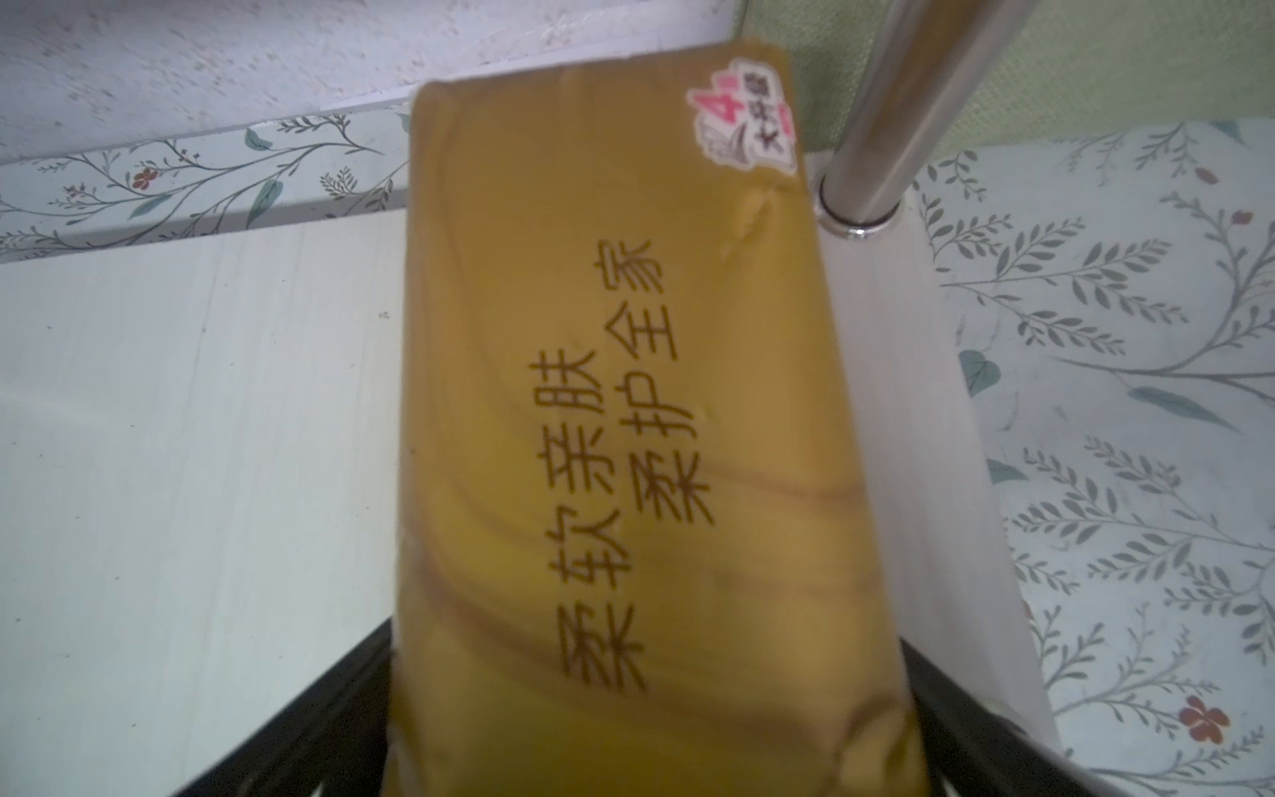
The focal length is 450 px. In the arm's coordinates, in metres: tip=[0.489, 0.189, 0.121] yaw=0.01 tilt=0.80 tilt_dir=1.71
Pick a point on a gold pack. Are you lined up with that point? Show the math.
Gold pack: pixel (606, 414)
Going straight down, the gripper lands at: (634, 645)
Error right in the image ≈ 0.002 m
Error up in the image ≈ 0.034 m
Image right, in the arm's axes = (cos(yaw), sin(yaw)) = (cos(0.01), sin(0.01)) = (1.000, 0.010)
Image up, in the arm's axes = (-sin(yaw), cos(yaw)) = (-0.010, 1.000)
Move = error right × image right + error up × image up = 0.002 × (1.000, 0.010) + 0.034 × (-0.010, 1.000) = (0.002, 0.034) m
Target = tip + move = (0.489, 0.189) + (0.002, 0.034) = (0.491, 0.223) m
Distance to move = √(0.002² + 0.034²) = 0.034 m
Lined up (within 0.02 m)? 0.034 ≥ 0.02, so no
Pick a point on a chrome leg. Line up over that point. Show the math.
Chrome leg: pixel (891, 104)
Going straight down, the gripper lands at: (634, 645)
Error right in the image ≈ 0.068 m
Error up in the image ≈ 0.121 m
Image right, in the arm's axes = (cos(yaw), sin(yaw)) = (cos(0.01), sin(0.01)) = (1.000, 0.010)
Image up, in the arm's axes = (-sin(yaw), cos(yaw)) = (-0.010, 1.000)
Move = error right × image right + error up × image up = 0.068 × (1.000, 0.010) + 0.121 × (-0.010, 1.000) = (0.067, 0.122) m
Target = tip + move = (0.489, 0.189) + (0.067, 0.122) = (0.556, 0.311) m
Distance to move = √(0.067² + 0.122²) = 0.139 m
Lined up to begin with (within 0.02 m)? 0.139 ≥ 0.02, so no
